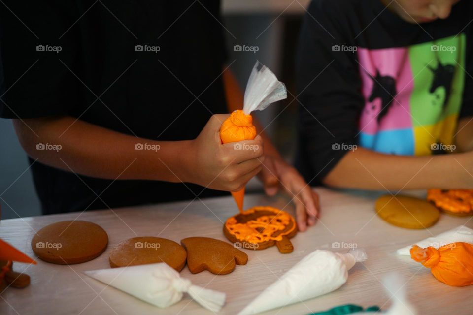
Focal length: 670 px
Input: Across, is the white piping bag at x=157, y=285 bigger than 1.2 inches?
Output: yep
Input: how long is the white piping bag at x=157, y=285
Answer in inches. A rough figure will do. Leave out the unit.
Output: 6
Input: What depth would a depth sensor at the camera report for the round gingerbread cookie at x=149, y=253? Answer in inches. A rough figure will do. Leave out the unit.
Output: 29
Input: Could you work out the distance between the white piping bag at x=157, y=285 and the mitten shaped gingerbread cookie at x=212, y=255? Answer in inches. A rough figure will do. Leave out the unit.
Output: 4
